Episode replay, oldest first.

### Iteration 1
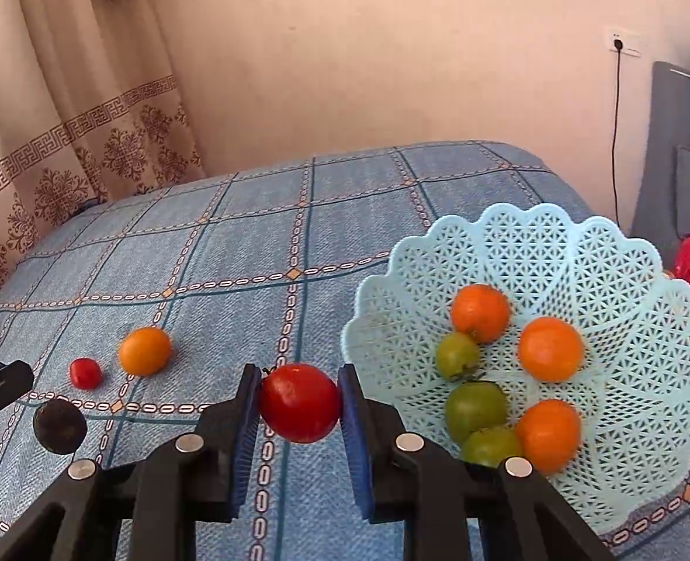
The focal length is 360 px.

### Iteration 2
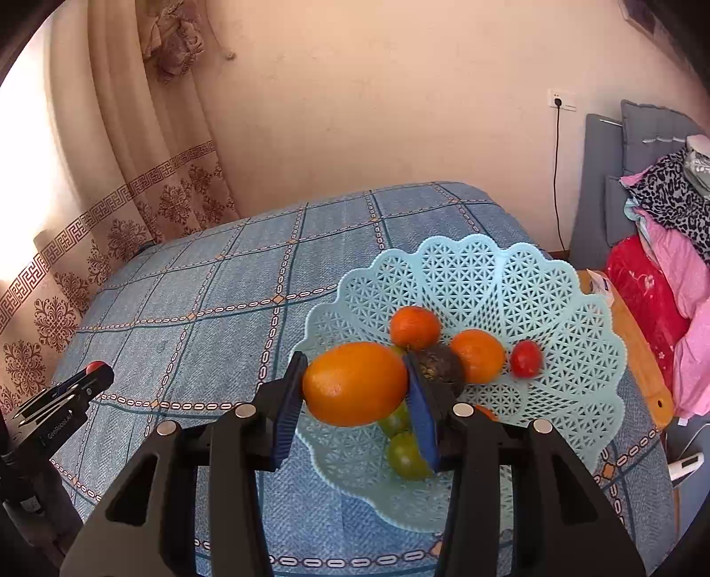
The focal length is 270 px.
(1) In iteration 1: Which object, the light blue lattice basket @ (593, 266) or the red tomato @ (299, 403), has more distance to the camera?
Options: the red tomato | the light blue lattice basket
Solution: the light blue lattice basket
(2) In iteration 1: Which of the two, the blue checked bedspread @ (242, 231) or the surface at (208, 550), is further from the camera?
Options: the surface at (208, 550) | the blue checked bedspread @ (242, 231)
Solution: the blue checked bedspread @ (242, 231)
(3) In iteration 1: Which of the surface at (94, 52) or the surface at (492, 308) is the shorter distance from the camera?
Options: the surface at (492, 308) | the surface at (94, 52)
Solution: the surface at (492, 308)
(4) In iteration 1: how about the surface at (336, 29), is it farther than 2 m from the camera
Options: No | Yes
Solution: No
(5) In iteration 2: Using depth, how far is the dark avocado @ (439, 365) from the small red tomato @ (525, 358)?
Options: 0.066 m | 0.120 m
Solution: 0.066 m
